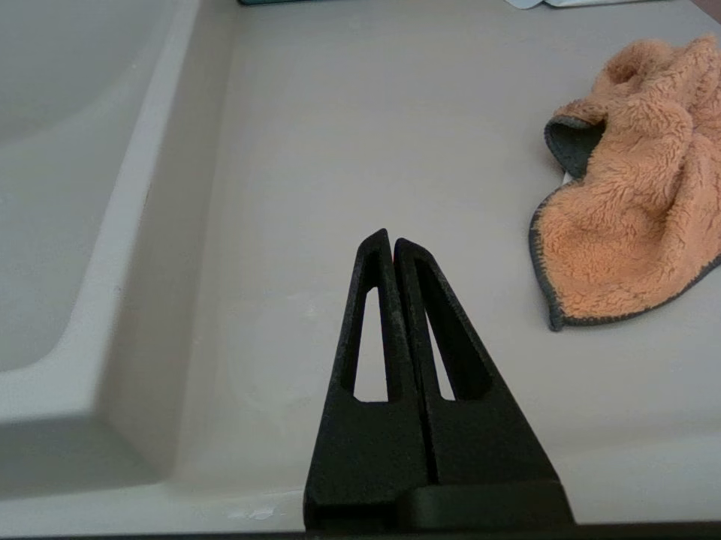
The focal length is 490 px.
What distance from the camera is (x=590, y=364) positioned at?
0.199m

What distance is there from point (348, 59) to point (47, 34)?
0.208m

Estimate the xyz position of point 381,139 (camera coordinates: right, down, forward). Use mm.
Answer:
(12, -77, 288)

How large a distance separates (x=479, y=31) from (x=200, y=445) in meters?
0.333

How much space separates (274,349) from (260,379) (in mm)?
15

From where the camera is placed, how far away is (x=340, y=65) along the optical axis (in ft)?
1.108

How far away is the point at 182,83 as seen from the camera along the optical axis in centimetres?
24.2

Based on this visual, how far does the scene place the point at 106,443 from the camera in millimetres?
160

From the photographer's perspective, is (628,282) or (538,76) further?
(538,76)

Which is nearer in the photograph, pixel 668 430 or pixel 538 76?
pixel 668 430

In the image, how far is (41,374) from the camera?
14.9cm

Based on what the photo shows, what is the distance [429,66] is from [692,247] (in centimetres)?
20.2

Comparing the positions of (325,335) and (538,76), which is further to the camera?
(538,76)

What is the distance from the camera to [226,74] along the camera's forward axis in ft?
1.117

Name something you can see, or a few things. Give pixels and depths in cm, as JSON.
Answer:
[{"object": "counter", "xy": [359, 136], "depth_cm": 29.3}]

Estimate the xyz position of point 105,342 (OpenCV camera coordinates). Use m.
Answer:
(-0.082, 0.023, 0.156)

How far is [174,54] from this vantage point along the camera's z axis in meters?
0.250

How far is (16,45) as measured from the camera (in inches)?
13.20
